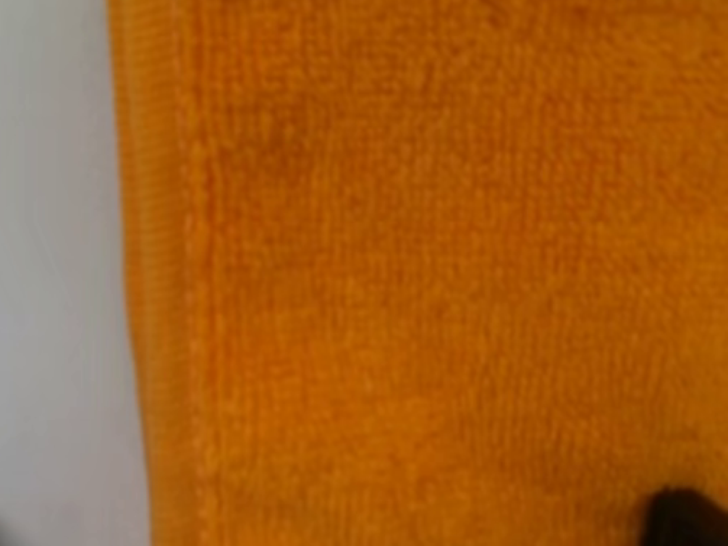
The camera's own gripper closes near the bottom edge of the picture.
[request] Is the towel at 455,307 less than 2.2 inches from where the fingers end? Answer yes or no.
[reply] yes
